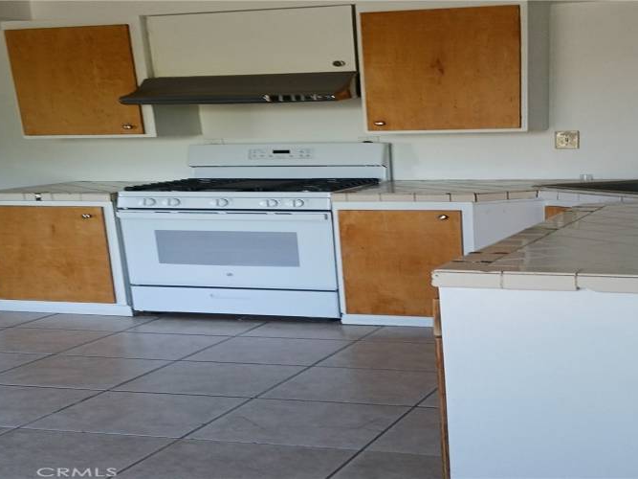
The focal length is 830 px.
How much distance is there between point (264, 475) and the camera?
272 centimetres

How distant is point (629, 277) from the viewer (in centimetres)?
182

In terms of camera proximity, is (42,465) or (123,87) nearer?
(42,465)

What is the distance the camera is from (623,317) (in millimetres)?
1857

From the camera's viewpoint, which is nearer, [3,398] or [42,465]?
[42,465]

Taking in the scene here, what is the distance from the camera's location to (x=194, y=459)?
9.47ft

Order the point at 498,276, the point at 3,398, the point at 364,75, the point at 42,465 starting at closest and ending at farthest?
the point at 498,276, the point at 42,465, the point at 3,398, the point at 364,75

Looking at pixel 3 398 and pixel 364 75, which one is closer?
pixel 3 398

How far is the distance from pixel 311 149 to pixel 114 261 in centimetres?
134

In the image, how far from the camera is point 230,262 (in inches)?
182

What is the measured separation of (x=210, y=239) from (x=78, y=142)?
57.9 inches

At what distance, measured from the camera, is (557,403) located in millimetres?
1963

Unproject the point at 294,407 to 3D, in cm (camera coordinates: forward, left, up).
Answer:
(331, 10, -67)

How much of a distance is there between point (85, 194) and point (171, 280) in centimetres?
71

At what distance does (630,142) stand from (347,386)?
6.67ft

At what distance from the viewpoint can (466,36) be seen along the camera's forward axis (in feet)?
13.6

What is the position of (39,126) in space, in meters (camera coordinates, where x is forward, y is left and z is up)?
(5.12, 1.73, 0.69)

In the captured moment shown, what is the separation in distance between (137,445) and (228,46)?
2.50 metres

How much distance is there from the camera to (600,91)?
169 inches

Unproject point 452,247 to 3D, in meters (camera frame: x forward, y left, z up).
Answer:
(4.13, -0.67, -0.04)

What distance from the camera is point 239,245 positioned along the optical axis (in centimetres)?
457

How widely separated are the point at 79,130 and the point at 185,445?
265 centimetres

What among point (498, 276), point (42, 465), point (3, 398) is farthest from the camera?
point (3, 398)
